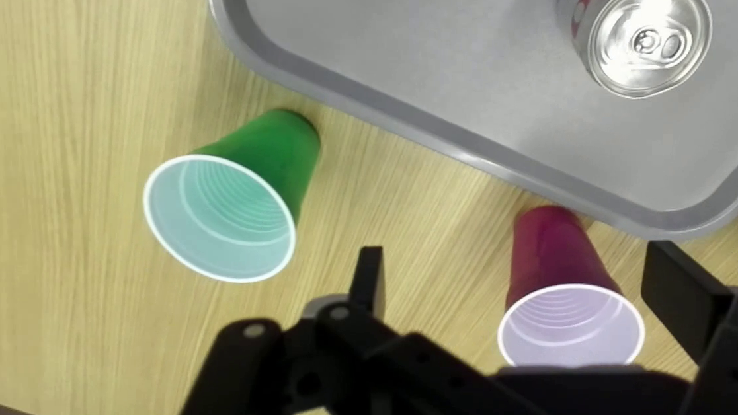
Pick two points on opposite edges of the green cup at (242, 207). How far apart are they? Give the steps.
Physical size ≈ 10.5 cm
Endpoints: (163, 246), (312, 173)
Apparent size = sqrt((312 - 163)^2 + (246 - 173)^2) = 166 px
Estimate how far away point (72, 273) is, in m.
0.495
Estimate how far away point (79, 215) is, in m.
0.454
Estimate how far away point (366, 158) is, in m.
0.391
